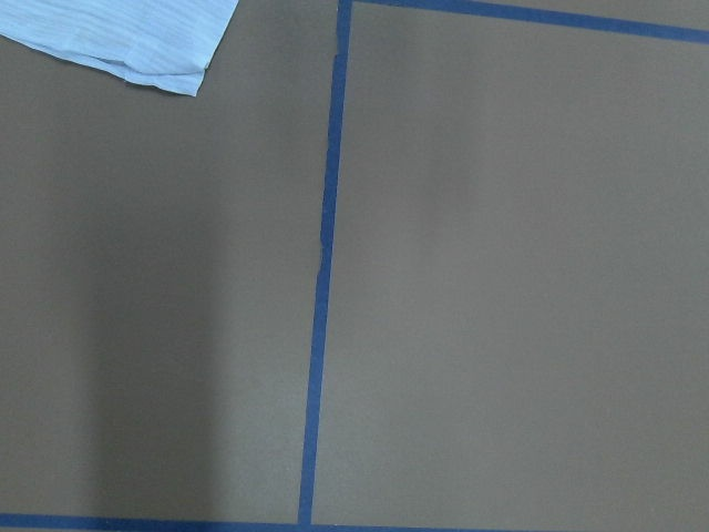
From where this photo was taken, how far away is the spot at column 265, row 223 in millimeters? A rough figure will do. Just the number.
370
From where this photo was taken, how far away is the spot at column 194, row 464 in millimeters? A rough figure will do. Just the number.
373
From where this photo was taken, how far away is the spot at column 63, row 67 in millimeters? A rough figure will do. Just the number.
355
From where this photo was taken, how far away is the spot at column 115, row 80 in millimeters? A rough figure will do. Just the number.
358
